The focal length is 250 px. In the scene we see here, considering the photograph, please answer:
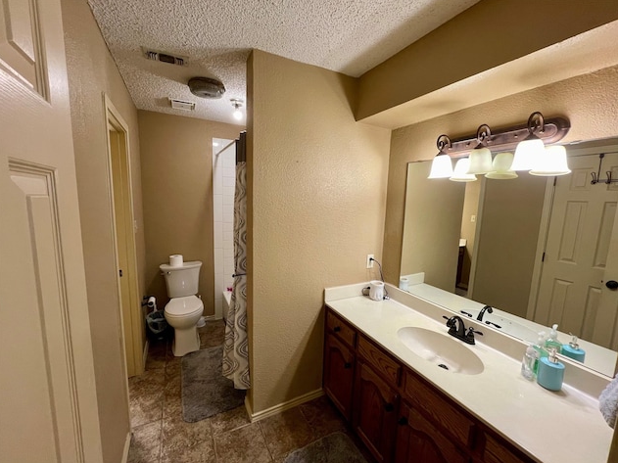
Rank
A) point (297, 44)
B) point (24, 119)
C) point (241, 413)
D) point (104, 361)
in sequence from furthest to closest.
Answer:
point (241, 413), point (297, 44), point (104, 361), point (24, 119)

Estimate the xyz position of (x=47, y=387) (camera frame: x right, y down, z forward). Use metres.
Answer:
(-0.46, 0.27, 0.43)

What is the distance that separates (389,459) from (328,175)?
1.69m

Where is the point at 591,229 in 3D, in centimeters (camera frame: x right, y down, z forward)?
(122, -1, 108)

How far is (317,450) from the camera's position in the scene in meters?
1.53

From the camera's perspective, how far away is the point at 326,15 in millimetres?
1206

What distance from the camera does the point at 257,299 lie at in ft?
5.39

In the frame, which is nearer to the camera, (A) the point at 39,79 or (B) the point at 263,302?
(A) the point at 39,79

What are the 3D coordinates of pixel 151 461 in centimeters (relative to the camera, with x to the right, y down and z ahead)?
(-92, 134, 145)

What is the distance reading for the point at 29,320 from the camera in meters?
0.40

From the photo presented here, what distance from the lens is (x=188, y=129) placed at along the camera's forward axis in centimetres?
277

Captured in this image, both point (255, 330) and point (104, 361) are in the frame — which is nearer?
point (104, 361)

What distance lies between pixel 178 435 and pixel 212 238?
75.5 inches

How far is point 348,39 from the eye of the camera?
4.55 feet

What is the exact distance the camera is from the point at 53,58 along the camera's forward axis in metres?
0.51

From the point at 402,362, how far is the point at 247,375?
3.85 feet

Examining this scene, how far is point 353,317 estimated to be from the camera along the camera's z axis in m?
1.63

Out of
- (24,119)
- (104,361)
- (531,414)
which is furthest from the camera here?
(104,361)

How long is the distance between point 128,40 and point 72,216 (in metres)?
1.43

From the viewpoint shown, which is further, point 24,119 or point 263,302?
point 263,302

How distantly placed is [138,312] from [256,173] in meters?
1.66

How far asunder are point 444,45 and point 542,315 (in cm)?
142

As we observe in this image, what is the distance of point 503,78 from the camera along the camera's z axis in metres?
1.14
